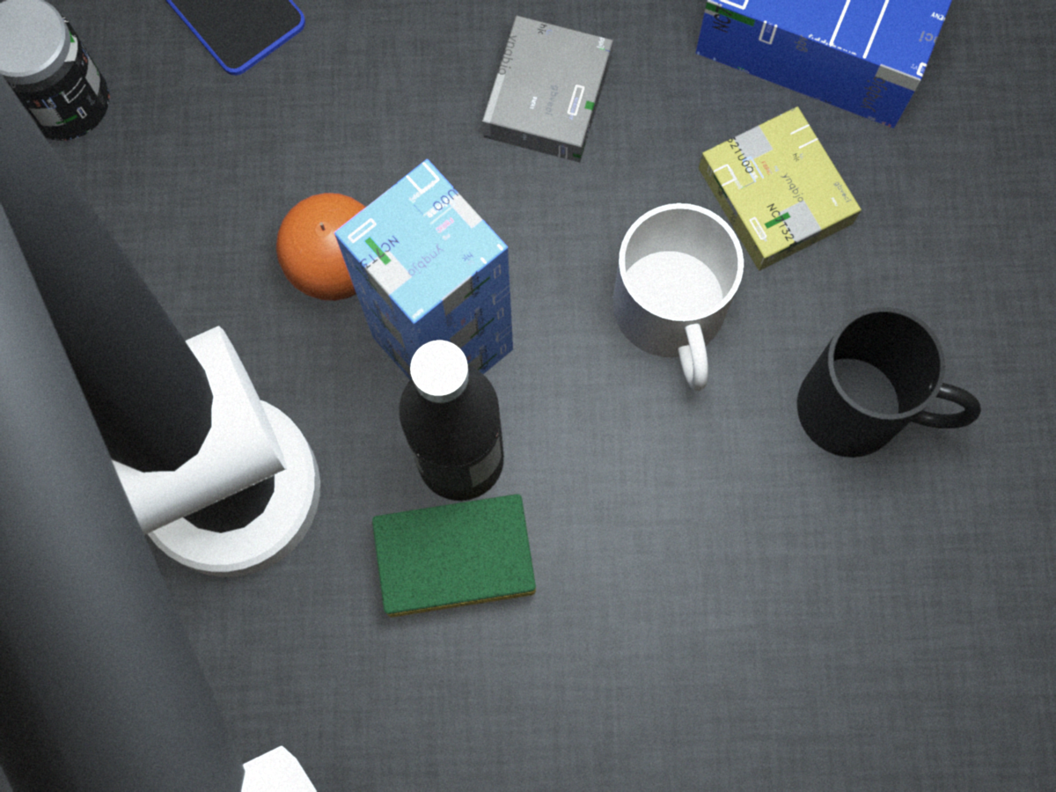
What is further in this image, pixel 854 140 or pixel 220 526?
pixel 854 140

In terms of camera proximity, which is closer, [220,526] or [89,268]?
[89,268]

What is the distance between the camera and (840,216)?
1015 millimetres

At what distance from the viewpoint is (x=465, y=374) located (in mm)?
778

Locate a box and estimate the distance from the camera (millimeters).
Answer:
(547, 89), 1040 millimeters

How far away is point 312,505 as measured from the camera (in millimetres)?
971

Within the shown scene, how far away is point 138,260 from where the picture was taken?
104.0 centimetres

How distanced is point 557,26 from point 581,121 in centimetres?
7.6

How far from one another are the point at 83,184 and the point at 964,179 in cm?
63.9

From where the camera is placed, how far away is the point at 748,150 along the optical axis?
1028mm

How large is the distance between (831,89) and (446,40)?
28.5 cm

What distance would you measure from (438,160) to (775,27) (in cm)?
25.6

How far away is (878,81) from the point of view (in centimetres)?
101.0

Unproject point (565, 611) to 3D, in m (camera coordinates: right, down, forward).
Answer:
(0.025, 0.144, 0.975)

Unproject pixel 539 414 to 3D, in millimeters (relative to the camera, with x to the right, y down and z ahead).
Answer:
(8, 13, 1010)

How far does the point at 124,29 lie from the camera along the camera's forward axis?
1086 mm

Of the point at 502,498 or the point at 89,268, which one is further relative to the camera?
the point at 502,498

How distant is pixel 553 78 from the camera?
41.03 inches
